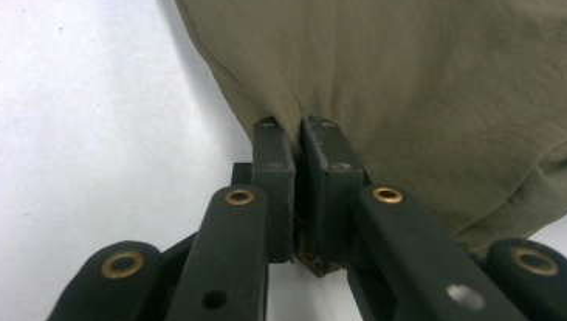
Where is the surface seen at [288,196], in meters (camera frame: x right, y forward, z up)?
(0.001, 0.072, -0.008)

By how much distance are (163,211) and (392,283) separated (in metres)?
0.072

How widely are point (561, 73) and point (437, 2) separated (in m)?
0.040

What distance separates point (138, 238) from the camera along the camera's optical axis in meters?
0.098

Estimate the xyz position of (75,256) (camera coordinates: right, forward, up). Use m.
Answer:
(-0.059, 0.094, -0.027)

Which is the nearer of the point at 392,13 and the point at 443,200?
the point at 443,200

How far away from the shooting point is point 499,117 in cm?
8.3

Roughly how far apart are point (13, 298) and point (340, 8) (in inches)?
4.89

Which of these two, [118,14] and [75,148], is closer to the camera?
[75,148]

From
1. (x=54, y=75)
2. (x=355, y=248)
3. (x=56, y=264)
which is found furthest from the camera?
(x=54, y=75)

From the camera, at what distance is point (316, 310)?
98 millimetres

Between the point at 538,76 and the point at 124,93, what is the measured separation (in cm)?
12.3

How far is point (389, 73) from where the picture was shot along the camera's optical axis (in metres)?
0.098

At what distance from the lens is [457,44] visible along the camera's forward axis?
9.9cm

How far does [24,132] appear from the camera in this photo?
0.104 meters

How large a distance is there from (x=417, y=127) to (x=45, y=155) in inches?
4.38

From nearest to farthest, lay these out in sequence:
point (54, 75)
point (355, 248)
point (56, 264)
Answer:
point (355, 248) → point (56, 264) → point (54, 75)

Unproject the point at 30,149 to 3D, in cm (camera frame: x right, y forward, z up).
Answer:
(-8.0, 10.2, 0.3)

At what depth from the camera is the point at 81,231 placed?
0.315 feet

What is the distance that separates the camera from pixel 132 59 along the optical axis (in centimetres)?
11.9

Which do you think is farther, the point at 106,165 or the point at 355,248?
the point at 106,165

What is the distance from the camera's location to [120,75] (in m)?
0.116

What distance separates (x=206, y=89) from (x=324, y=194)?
69 mm
